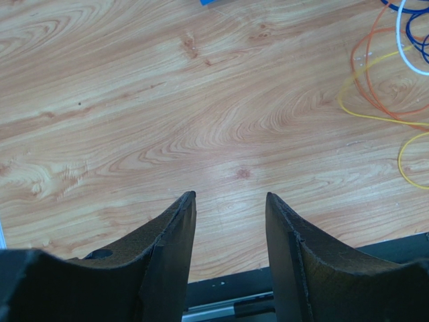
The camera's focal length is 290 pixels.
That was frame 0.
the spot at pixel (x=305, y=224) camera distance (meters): 0.099
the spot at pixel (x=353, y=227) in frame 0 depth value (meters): 0.324
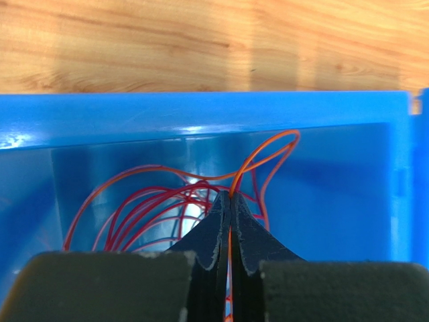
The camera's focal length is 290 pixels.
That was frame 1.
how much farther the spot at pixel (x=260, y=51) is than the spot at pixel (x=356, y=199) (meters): 0.084
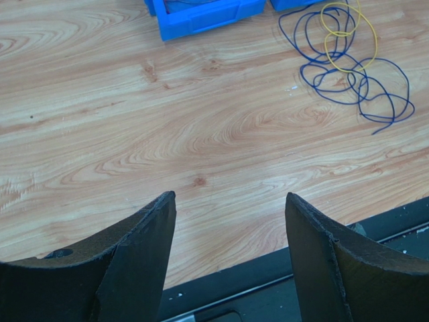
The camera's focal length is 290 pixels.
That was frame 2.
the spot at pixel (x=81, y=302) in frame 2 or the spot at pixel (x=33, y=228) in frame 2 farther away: spot at pixel (x=33, y=228) in frame 2
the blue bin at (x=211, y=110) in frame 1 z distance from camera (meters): 0.080
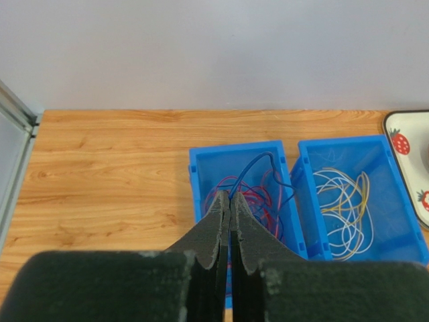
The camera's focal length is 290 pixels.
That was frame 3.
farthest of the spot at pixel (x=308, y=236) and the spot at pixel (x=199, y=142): spot at pixel (x=199, y=142)
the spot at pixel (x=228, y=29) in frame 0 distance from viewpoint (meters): 0.351
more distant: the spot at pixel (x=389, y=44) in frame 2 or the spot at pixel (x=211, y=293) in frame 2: spot at pixel (x=389, y=44) in frame 2
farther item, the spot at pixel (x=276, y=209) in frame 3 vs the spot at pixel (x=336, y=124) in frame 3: spot at pixel (x=336, y=124) in frame 3
